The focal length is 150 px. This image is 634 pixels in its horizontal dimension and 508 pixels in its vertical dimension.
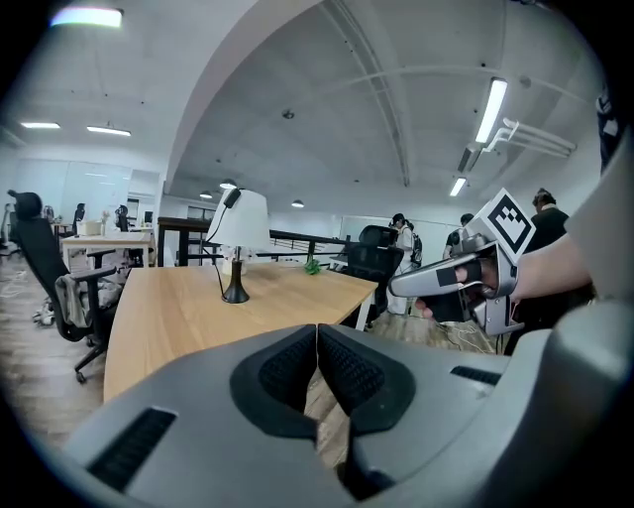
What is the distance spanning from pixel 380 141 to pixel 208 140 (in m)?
4.902

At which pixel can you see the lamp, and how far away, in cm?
(239,238), 40.5 cm

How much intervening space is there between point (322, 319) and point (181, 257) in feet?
3.387

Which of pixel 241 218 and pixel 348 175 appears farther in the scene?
pixel 348 175

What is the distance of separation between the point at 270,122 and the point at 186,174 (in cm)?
521.1

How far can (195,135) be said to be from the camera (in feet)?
9.608

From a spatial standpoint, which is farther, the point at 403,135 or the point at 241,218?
the point at 403,135

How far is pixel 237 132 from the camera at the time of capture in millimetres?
3155

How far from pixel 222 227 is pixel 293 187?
269.39 inches

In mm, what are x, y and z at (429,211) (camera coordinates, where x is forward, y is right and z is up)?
(4832, 4278, 1541)

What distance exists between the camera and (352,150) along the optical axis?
383.6 centimetres

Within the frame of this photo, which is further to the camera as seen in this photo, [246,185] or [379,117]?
[246,185]

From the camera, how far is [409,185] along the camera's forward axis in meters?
5.028

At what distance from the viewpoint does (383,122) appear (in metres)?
2.484

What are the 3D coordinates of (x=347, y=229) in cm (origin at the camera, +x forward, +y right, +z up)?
(650.5, 133.9, 100.1)

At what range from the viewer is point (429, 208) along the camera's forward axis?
15.796 feet

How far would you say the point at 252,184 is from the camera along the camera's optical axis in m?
6.348

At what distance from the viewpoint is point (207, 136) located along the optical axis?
3.100 m
